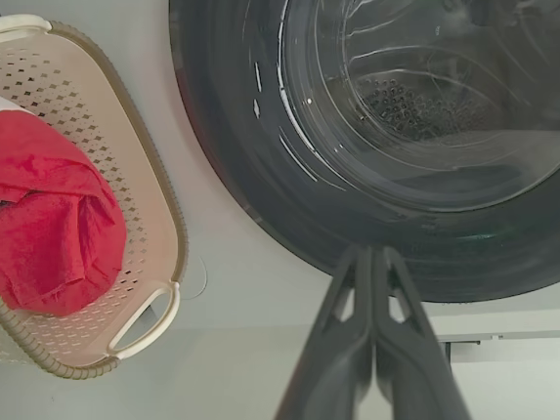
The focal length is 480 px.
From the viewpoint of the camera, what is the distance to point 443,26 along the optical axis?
1.513 ft

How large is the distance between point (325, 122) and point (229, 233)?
0.598 ft

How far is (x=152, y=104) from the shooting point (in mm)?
534

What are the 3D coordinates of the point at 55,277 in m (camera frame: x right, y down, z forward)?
(-0.200, 0.062, 0.469)

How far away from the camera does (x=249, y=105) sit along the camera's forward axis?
47.5 cm

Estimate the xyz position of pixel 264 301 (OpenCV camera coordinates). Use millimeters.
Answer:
(-17, 118, 627)

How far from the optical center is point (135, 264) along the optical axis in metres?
0.55

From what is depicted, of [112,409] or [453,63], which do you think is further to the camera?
[112,409]

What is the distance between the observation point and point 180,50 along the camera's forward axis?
0.47m

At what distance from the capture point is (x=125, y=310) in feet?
1.73

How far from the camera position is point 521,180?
1.470ft

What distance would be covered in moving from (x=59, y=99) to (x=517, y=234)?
1.530 ft

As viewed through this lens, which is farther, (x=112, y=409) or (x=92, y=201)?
(x=112, y=409)

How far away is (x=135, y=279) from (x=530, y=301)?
0.44m

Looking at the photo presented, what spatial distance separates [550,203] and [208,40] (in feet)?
1.20

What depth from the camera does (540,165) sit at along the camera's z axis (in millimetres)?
437

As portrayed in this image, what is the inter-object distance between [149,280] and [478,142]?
385mm

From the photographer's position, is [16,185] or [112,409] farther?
[112,409]

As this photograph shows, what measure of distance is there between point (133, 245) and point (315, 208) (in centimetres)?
20.2

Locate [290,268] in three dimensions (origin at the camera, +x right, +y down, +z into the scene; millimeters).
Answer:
(15, 72, 589)

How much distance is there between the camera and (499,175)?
0.46 m
